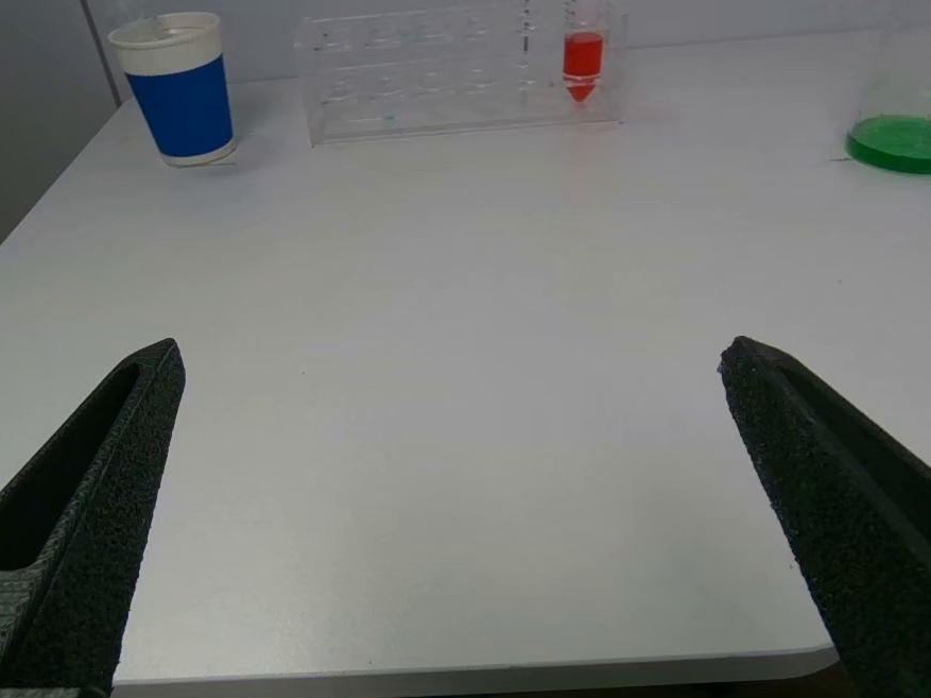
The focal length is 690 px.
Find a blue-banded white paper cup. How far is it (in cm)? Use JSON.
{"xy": [166, 44], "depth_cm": 46.7}
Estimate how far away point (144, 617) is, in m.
0.239
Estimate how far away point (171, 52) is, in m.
0.471
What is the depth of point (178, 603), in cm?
24.1
